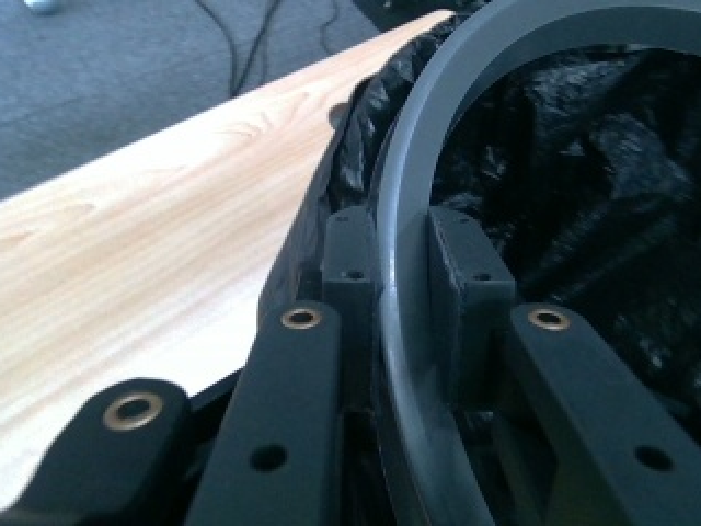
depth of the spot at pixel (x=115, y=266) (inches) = 15
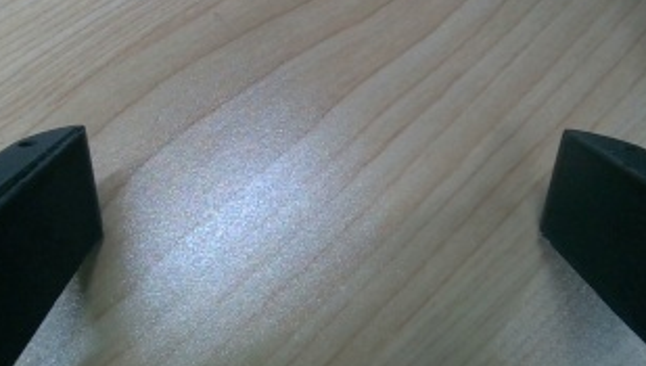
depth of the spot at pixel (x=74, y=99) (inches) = 4
